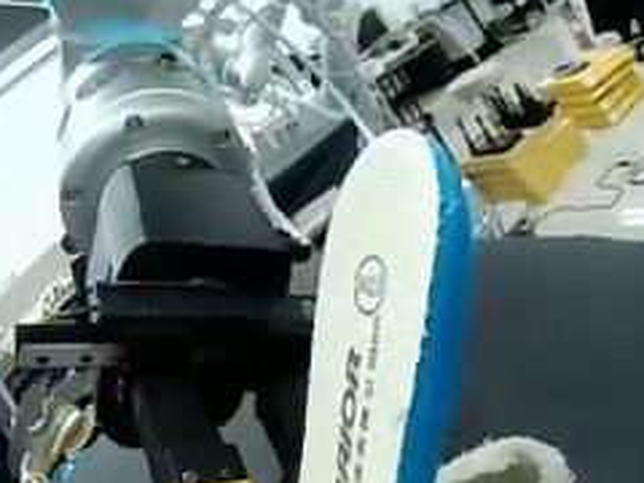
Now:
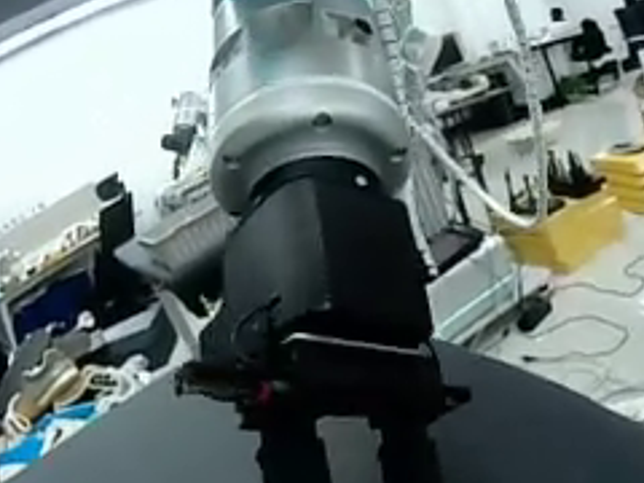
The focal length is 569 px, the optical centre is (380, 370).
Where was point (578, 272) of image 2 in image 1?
[553, 198]
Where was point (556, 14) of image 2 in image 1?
out of view
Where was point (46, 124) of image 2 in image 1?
out of view
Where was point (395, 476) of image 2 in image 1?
moved
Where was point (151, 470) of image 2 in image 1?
hidden
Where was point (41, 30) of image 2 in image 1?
out of view
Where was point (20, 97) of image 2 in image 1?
out of view
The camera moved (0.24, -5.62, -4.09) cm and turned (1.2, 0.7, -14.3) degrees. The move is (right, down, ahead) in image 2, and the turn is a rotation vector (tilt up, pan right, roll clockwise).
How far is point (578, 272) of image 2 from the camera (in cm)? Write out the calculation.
Match in image 1: (553, 198)
Lens distortion: too large to triangulate
Depth by eye ≈ 217.8 cm
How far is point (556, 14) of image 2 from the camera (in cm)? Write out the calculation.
Match in image 1: out of view, so can't triangulate
Depth by eye ≈ 518.3 cm
